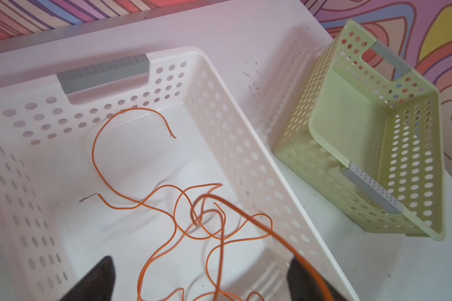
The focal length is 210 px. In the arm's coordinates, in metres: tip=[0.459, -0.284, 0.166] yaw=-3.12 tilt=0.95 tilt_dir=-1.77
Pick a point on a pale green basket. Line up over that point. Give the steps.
Pale green basket: at (360, 142)
Where the gripper would land: (159, 265)
Gap right in the picture ≈ 0.354 m
Gap up in the picture ≈ 0.187 m
Picture right, in the arm's axes = (cos(yaw), sin(yaw)) = (cos(-3.12), sin(-3.12)) = (-1.000, -0.022)
Picture up, in the arm's axes = (-sin(yaw), cos(yaw)) = (0.022, -1.000)
Move = gap right × picture right + gap up × picture up = 0.354 × (-1.000, -0.022) + 0.187 × (0.022, -1.000) = (-0.350, -0.195) m
Goal = tip + move = (0.459, -0.284) + (-0.350, -0.195) = (0.109, -0.479) m
Distance to move = √((-0.350)² + (-0.195)²) = 0.401 m
Lined up before moving (within 0.02 m)? 0.401 ≥ 0.02, so no
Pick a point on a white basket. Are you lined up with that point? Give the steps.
White basket: at (30, 133)
Where the gripper would land: (159, 265)
Gap right in the picture ≈ -0.132 m
Gap up in the picture ≈ 0.103 m
Picture right, in the arm's axes = (cos(yaw), sin(yaw)) = (cos(-3.12), sin(-3.12)) = (-1.000, -0.022)
Picture up, in the arm's axes = (-sin(yaw), cos(yaw)) = (0.022, -1.000)
Move = gap right × picture right + gap up × picture up = -0.132 × (-1.000, -0.022) + 0.103 × (0.022, -1.000) = (0.134, -0.100) m
Goal = tip + move = (0.459, -0.284) + (0.134, -0.100) = (0.593, -0.384) m
Distance to move = √(0.134² + (-0.100)²) = 0.167 m
Lined up (within 0.02 m)? 0.167 ≥ 0.02, so no
